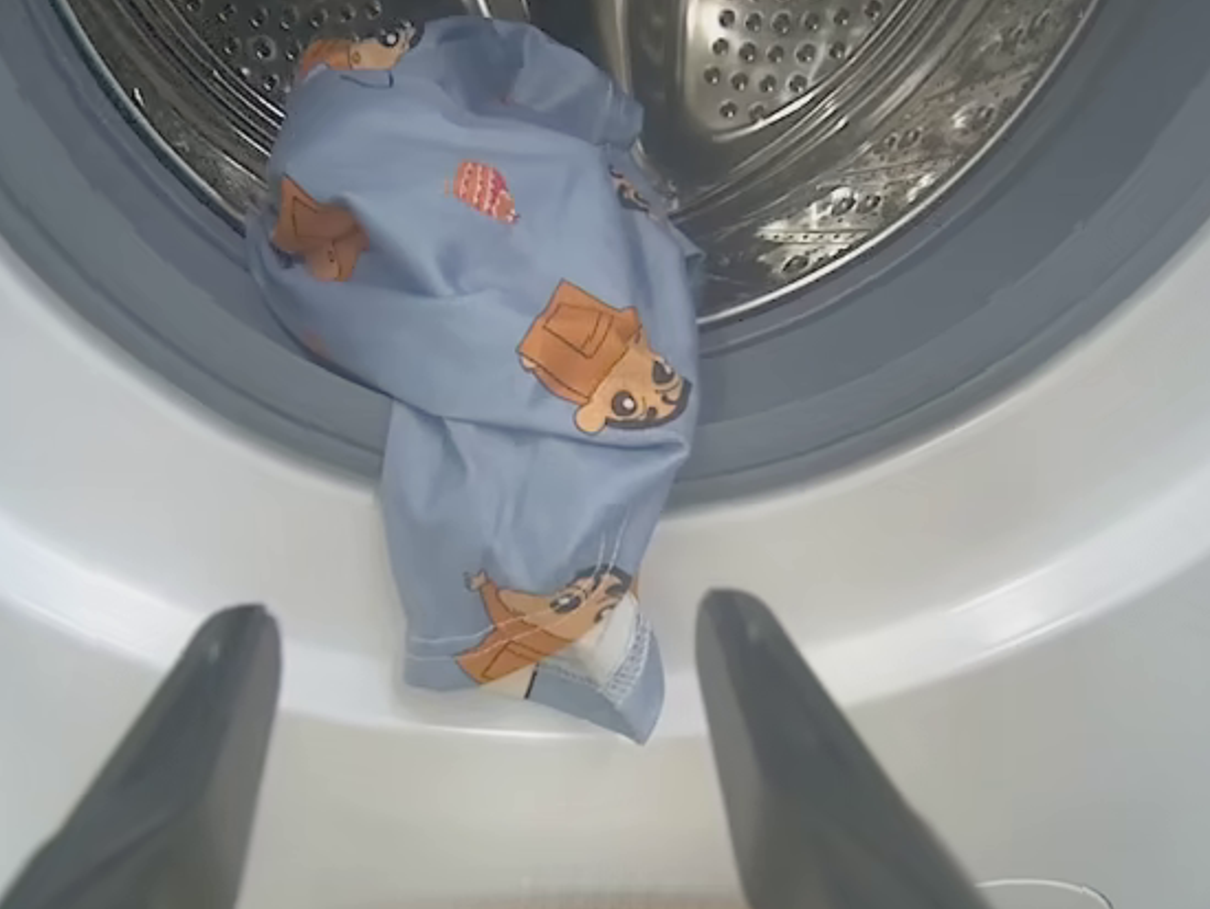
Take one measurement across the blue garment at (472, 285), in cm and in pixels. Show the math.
Physical size ≈ 20.7 cm
Edge pixels: (467, 685), (477, 18)
Apparent size = √((477 − 467)² + (685 − 18)²) = 667 px
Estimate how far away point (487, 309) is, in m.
0.272
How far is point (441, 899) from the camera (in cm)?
40.2
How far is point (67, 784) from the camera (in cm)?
35.2
